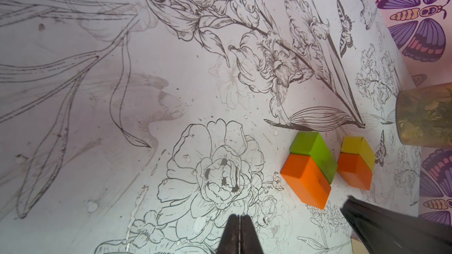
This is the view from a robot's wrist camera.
Question: If you covered the half of the photo that doesn't show the green brick at (308, 145), which half would stay visible, right or left?
1: right
2: left
Answer: 1

Question: Suppose the yellow block at (355, 146) gets flicked horizontally so it crosses the whole picture before leaving. Does it go left or right?
1: left
2: right
Answer: 1

Question: If the yellow block at (355, 146) were pushed a little toward the right edge of the frame, would it get farther from the centre?
1: yes
2: no
Answer: 1

Question: Which way, right or left, should you tell someone standing behind the camera and facing the same way to turn so the green brick at (308, 145) is straight ahead?
1: right
2: left
Answer: 1

